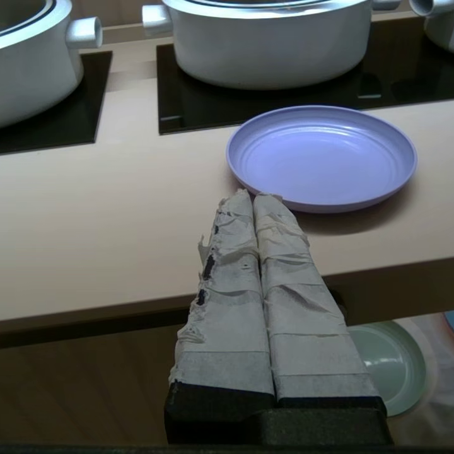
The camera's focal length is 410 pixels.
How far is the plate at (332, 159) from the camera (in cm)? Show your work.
Real size ≈ 19.5 cm
Edge pixels: (227, 159), (417, 159)
Apparent size = 417 - 227 = 190 px
Distance = focal length · real size / apparent size = 410 · 19.5 / 190 = 42.1 cm
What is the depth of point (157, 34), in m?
0.646
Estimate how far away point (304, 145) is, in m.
0.479
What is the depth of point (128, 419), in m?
0.440
